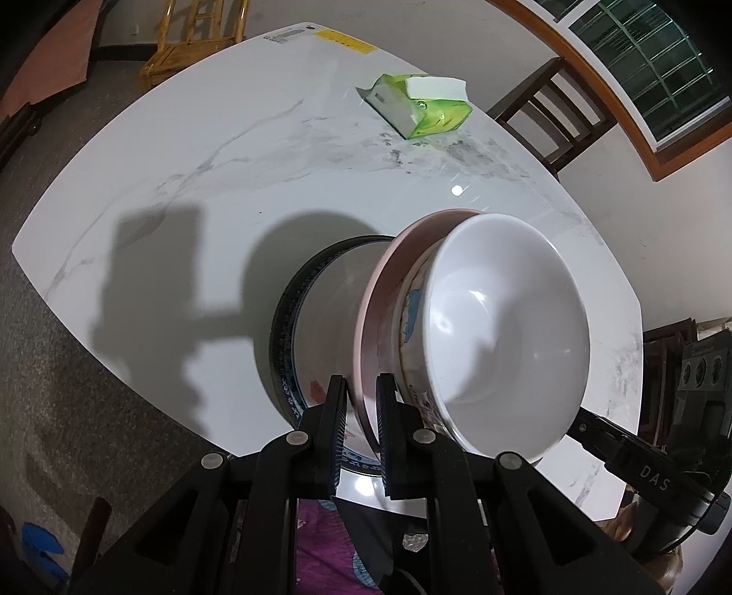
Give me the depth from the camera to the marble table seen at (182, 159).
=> 22.4 cm
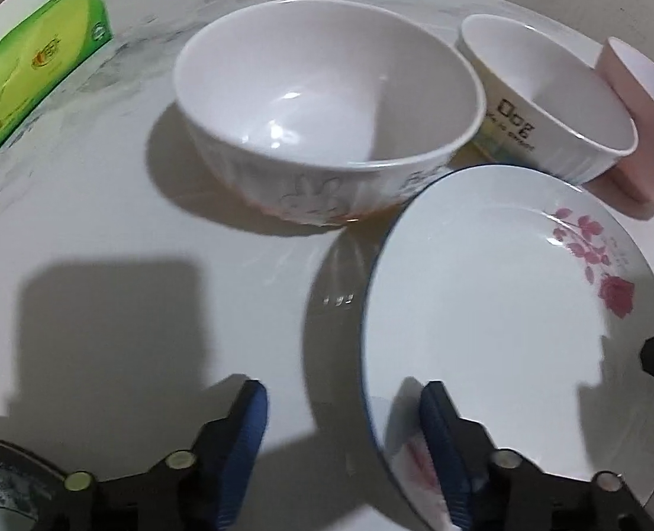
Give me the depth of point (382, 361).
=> 11.1 cm
